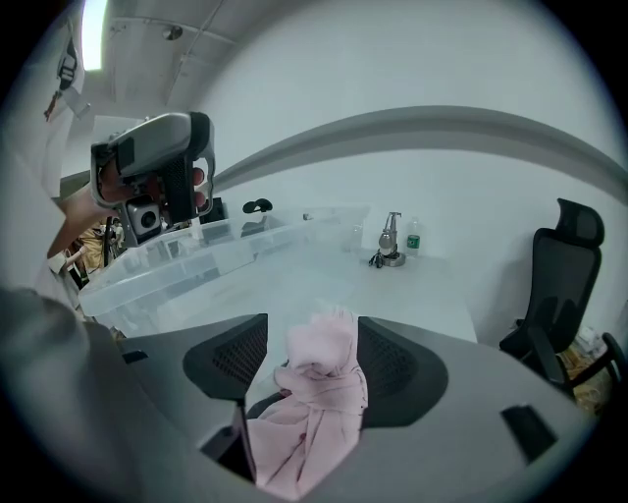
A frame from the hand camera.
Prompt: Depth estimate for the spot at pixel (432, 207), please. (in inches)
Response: 23.9 in

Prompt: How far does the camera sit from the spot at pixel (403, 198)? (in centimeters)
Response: 67.9 cm

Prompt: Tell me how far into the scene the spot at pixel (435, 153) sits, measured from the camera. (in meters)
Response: 0.514 m

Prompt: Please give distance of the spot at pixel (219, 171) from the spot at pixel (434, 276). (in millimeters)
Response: 1994 mm

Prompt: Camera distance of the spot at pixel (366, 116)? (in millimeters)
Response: 541 mm

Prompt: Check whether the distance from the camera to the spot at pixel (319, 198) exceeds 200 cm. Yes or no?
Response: no

